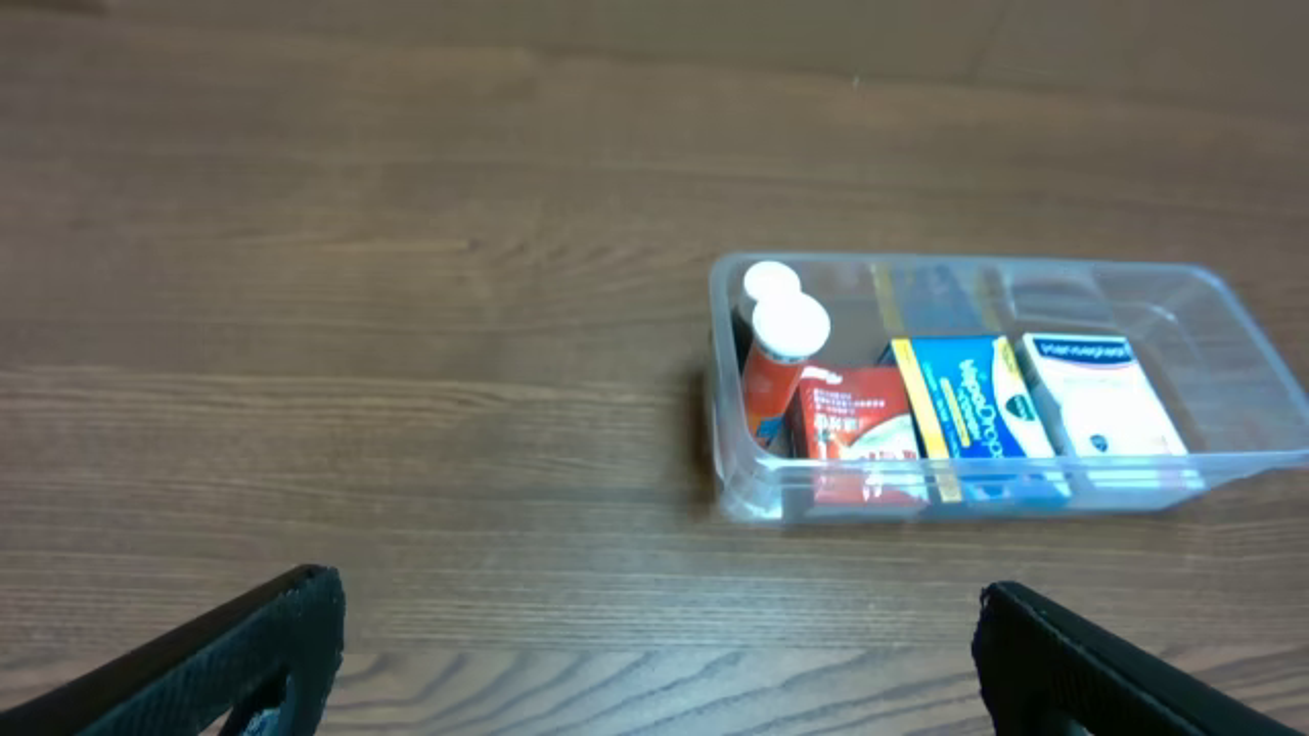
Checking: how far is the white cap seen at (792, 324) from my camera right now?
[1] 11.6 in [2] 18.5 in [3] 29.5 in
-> [1]
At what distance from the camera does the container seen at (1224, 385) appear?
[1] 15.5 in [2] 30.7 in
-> [1]
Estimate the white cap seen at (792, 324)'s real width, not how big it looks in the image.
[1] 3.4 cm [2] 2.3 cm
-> [1]
